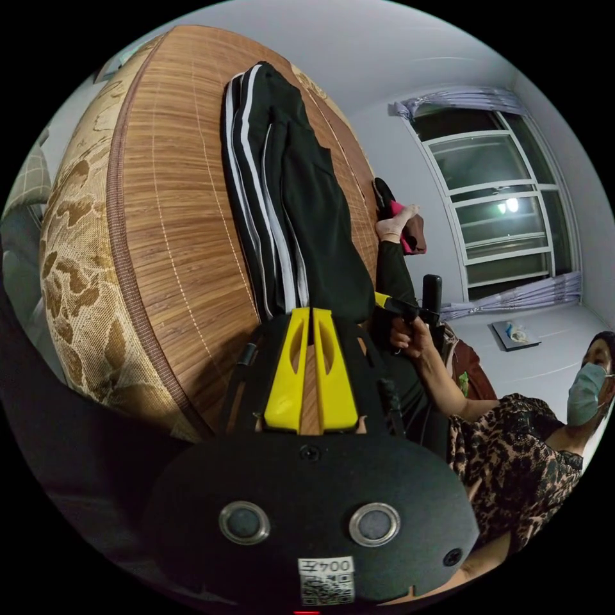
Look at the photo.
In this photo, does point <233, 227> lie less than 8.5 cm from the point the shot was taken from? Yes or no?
no
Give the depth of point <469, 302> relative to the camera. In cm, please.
177.2 cm
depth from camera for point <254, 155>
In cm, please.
18.7 cm
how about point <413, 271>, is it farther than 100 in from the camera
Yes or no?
no
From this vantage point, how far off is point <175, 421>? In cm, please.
11.2 cm
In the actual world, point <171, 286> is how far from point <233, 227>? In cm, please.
10.1 cm
